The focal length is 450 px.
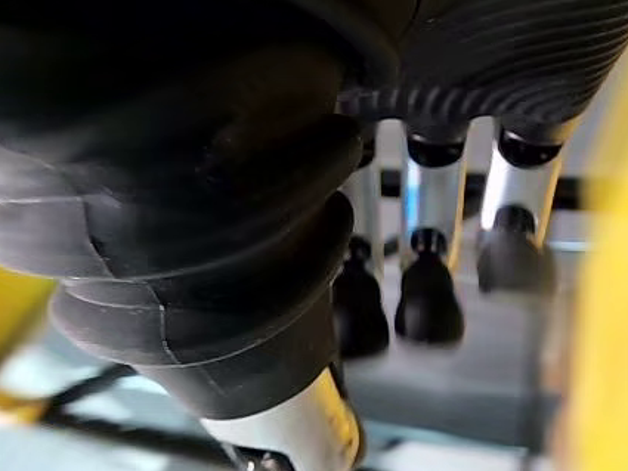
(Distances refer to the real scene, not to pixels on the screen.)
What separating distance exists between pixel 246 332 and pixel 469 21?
2.43 inches

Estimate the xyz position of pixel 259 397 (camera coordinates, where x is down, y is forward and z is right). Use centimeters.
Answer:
(3.1, 8.3, -1.0)

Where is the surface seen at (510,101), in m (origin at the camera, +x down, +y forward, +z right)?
(-0.027, 0.091, 0.040)

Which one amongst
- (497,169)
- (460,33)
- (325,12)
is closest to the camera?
(325,12)

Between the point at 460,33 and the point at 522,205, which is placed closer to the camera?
the point at 460,33

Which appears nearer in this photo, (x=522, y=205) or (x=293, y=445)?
(x=293, y=445)

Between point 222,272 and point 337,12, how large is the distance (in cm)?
3.7

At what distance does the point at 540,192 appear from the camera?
0.133 m

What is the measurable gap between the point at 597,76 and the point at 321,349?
0.075 meters

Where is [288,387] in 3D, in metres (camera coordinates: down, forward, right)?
(0.029, 0.084, -0.005)

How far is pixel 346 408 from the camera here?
0.369 ft

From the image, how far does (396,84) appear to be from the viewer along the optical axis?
82 millimetres

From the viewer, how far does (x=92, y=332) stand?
74 mm

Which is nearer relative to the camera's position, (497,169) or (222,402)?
(222,402)

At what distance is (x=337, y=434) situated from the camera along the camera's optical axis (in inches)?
4.26

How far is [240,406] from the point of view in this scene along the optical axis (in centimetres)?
8.3

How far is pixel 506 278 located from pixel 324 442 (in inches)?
2.95

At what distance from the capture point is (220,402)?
0.272 ft

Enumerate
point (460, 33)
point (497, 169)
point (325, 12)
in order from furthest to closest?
point (497, 169), point (460, 33), point (325, 12)

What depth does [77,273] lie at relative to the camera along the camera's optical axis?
6.4cm

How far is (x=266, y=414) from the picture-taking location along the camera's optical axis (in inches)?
3.37

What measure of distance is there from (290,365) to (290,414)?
1.3 cm

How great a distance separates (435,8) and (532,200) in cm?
8.3
